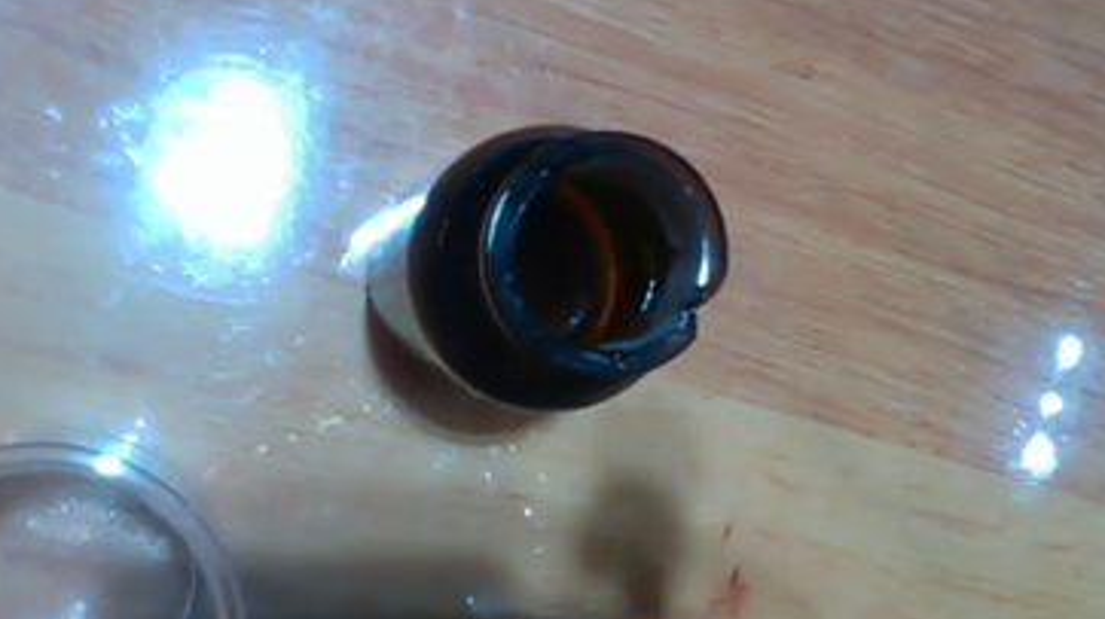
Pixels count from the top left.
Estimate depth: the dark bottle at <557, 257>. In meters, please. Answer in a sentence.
In this image, the depth of the dark bottle at <557, 257> is roughly 0.243 m.
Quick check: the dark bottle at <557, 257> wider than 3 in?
nope
